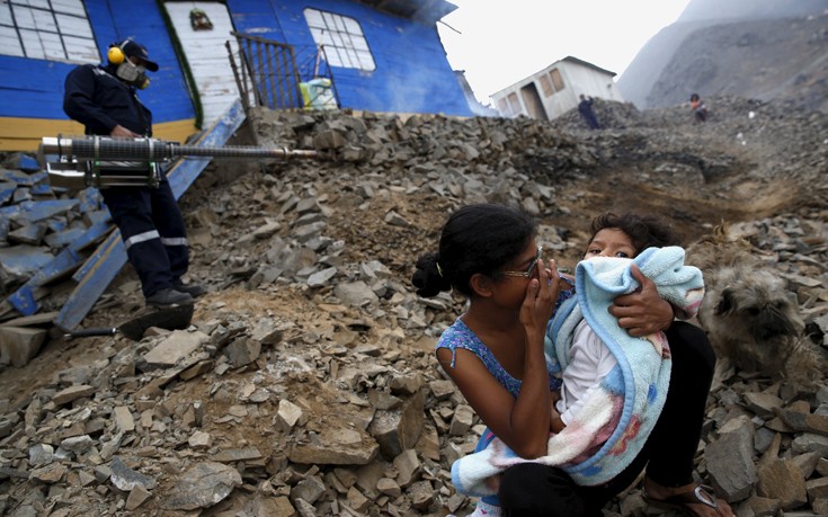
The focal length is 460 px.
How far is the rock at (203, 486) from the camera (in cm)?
198.8
